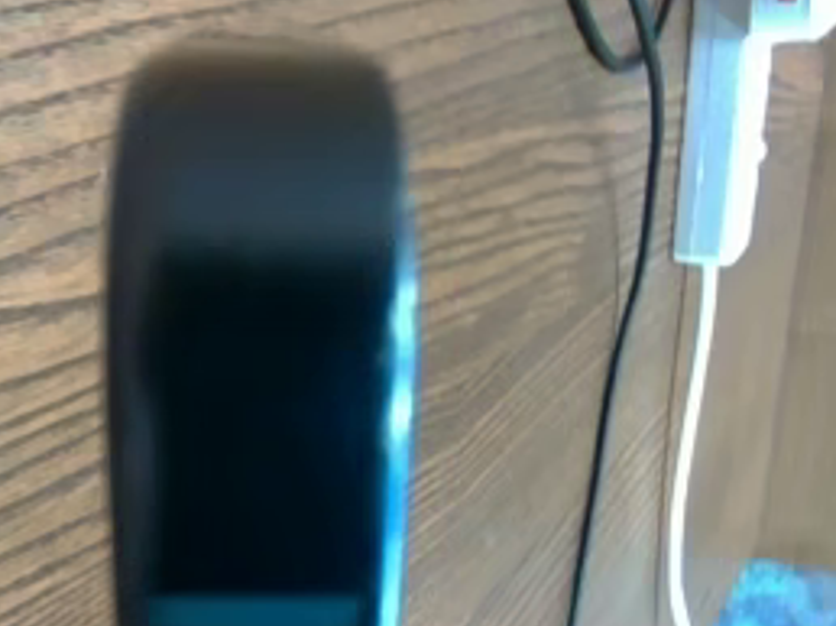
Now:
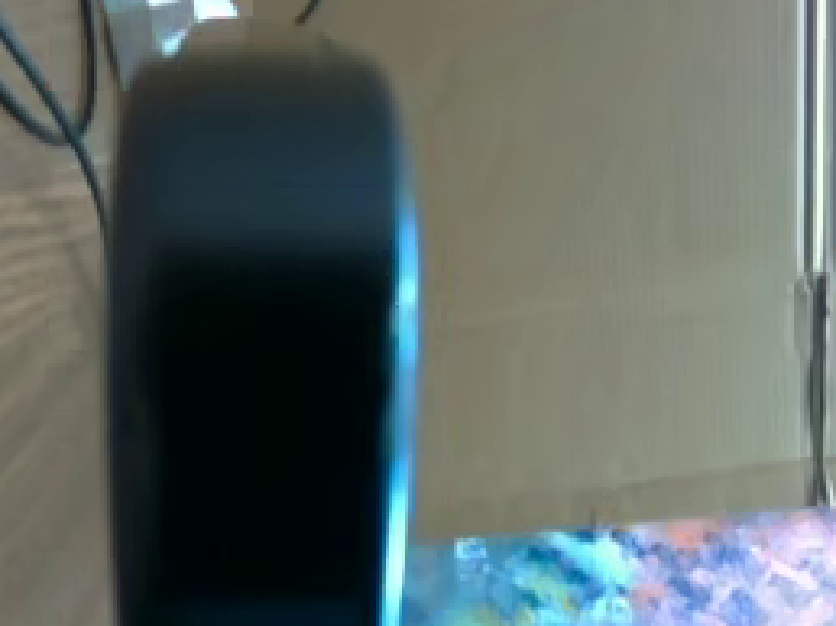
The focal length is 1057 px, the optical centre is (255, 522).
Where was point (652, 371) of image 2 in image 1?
out of view
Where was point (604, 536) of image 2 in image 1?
out of view
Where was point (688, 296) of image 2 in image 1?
out of view
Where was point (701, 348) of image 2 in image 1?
out of view
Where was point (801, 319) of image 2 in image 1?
out of view
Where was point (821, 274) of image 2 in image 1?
out of view
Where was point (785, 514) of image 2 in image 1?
out of view
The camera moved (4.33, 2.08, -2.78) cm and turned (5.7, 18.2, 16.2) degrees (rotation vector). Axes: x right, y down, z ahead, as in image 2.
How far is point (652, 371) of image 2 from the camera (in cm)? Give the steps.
Same point in image 1: out of view, so can't triangulate
Depth: about 95.4 cm
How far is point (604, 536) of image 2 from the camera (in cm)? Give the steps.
Same point in image 1: out of view, so can't triangulate
Depth: about 104.3 cm
